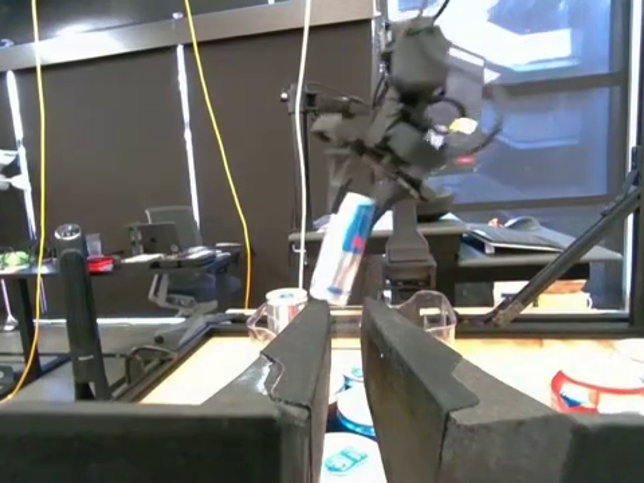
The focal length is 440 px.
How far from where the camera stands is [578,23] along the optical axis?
9.722ft

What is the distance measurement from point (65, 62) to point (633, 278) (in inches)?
144.17

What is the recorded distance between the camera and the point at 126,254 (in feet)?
7.355

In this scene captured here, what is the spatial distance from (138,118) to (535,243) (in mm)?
2861

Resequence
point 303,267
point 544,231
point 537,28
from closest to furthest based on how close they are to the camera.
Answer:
1. point 303,267
2. point 544,231
3. point 537,28

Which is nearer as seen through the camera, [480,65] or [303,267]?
[303,267]

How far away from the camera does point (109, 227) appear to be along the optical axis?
322.2cm

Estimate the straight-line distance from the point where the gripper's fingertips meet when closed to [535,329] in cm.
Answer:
71.9

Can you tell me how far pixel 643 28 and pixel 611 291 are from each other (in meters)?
0.519

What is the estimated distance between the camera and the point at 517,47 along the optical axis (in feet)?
9.900

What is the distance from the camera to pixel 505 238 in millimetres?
1192

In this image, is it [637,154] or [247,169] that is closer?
[637,154]

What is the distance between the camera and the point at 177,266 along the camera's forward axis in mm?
2012

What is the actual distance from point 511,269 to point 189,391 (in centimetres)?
80.7

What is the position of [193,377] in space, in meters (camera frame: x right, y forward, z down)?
(-0.188, 0.621, 0.199)

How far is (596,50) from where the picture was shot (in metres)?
2.964

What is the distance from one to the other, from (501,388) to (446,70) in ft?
1.516

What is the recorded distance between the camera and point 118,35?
3.033 m

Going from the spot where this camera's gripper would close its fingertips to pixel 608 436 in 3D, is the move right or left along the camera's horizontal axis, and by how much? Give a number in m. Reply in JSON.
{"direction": "right", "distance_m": 0.020}

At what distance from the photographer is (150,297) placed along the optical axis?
294.7cm

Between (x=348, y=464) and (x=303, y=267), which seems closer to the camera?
(x=348, y=464)

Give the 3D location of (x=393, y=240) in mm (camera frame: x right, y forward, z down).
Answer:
(117, 732, -1)

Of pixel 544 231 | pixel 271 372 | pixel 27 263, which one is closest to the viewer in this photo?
pixel 271 372

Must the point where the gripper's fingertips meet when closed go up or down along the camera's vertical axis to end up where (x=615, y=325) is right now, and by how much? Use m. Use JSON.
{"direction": "down", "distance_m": 0.116}

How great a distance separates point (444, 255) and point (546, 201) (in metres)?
2.362

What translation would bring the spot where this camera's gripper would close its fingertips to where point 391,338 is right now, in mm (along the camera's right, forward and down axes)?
(10, -29, -2)

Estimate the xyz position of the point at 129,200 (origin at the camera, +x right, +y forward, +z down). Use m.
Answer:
(-1.453, 3.179, -0.308)
